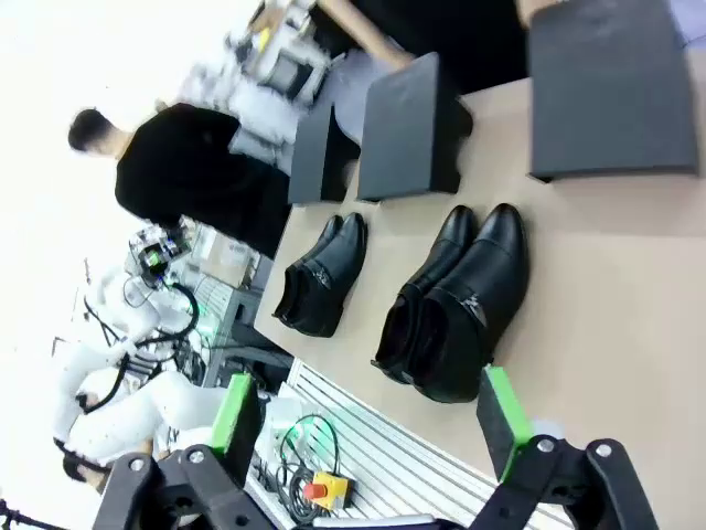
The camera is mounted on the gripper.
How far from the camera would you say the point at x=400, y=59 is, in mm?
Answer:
It's about 792 mm away.
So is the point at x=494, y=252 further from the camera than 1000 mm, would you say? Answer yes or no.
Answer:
no
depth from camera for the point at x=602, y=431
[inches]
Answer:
Around 13.0 in.
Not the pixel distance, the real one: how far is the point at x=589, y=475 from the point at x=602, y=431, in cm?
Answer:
approx 32.8 cm
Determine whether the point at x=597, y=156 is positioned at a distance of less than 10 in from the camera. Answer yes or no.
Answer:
no
